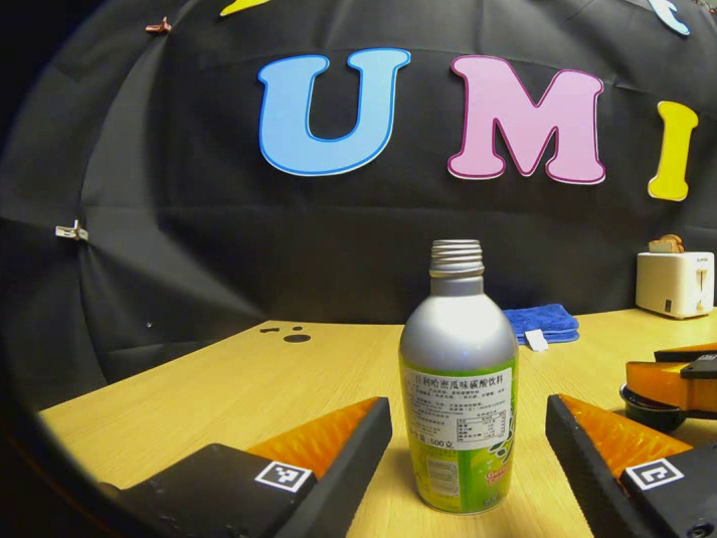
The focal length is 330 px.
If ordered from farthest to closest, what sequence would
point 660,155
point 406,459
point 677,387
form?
point 660,155 → point 406,459 → point 677,387

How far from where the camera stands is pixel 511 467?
14.3cm

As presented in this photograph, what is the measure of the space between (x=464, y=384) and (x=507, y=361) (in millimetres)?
24

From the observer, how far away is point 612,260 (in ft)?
1.72

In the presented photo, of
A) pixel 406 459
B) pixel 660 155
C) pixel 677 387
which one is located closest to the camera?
pixel 677 387

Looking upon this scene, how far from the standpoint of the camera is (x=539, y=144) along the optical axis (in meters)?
0.49

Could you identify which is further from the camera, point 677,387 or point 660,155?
point 660,155

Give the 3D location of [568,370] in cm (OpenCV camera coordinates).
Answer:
(25.6, 15.7, 32.8)

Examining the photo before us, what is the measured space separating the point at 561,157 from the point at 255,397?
0.67 meters

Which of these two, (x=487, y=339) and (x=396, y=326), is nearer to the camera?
(x=487, y=339)

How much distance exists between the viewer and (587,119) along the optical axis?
457 mm

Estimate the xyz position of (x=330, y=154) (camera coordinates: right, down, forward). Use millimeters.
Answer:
(-63, -234, 562)

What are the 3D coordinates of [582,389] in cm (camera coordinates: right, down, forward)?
(23.4, 16.2, 27.0)

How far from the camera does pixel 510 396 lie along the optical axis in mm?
134

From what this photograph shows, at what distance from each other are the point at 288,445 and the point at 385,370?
1.036ft

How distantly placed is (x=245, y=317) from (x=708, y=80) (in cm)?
134.8

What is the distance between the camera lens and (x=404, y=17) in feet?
1.62

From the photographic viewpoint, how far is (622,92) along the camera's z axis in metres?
0.43

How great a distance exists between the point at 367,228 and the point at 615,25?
858 mm

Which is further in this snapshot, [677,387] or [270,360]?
[270,360]

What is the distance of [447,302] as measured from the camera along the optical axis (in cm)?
14.3

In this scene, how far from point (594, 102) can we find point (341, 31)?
58.4cm

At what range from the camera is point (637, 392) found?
16.8 centimetres
